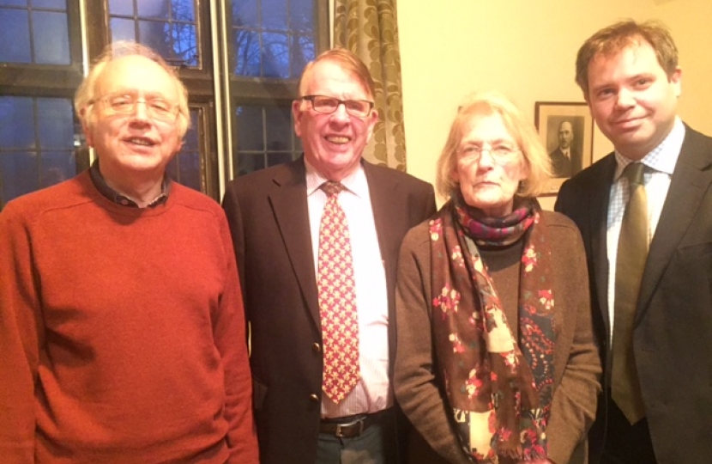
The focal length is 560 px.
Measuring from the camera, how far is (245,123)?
2.74m

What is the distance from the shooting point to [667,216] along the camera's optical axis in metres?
1.53

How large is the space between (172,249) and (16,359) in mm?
410

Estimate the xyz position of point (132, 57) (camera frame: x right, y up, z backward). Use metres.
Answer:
(-0.57, 0.44, -1.41)

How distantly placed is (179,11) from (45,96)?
710 millimetres

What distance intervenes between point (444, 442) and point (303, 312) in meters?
0.51

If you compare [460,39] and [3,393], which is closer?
[3,393]

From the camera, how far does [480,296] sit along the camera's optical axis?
1.48 m

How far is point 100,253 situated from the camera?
1.30 meters

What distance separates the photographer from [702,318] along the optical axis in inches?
58.1

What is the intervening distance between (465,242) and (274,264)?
545 mm

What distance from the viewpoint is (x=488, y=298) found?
4.83ft

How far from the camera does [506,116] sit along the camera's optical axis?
5.04ft

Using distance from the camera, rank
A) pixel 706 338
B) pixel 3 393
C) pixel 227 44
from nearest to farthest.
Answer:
pixel 3 393 < pixel 706 338 < pixel 227 44

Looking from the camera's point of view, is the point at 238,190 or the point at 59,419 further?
the point at 238,190

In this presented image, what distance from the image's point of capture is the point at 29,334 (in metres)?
1.25

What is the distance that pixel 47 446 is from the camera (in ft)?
4.17

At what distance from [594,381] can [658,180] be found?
0.61 m

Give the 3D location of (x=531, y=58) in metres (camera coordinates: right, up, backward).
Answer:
(1.01, 1.00, -3.22)

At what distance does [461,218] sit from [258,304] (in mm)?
639

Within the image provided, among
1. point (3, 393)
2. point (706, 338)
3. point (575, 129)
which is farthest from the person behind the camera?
point (575, 129)

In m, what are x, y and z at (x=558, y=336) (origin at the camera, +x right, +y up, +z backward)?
(0.55, -0.28, -1.50)

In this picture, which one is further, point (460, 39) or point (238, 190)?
point (460, 39)
